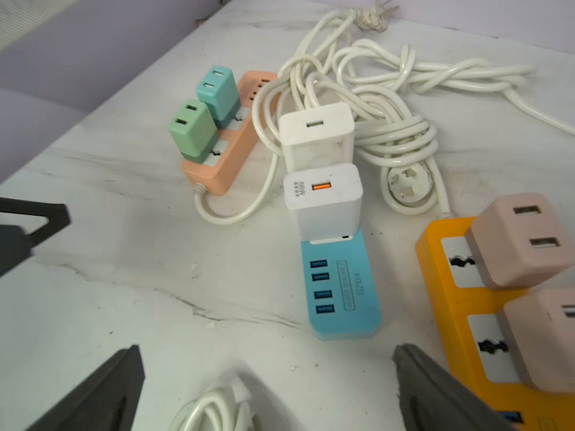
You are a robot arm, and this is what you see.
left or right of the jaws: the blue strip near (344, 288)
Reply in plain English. The blue strip near (344, 288) is positioned to the gripper's right.
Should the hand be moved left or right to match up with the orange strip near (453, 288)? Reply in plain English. To reach the orange strip near (453, 288), the hand has to go right.
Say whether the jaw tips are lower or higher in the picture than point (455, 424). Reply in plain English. The jaw tips are higher in the picture.
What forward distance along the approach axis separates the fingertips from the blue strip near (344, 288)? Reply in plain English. Depth-wise, along the approach, the blue strip near (344, 288) lies in front of the fingers by 0.085 m.
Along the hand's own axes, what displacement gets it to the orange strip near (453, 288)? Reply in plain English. Using the gripper's own axes, the move from the fingertips to the orange strip near (453, 288) is 0.123 m to the right, 0.035 m down and 0.074 m forward.
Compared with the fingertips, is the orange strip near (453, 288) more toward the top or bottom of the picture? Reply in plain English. The orange strip near (453, 288) is closer to the top edge than the fingertips.
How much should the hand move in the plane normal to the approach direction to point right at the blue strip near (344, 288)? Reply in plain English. The alignment correction needed for the blue strip near (344, 288) in gripper coordinates is 0.056 m to the right and 0.045 m down.
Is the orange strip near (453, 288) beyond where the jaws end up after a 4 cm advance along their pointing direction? yes
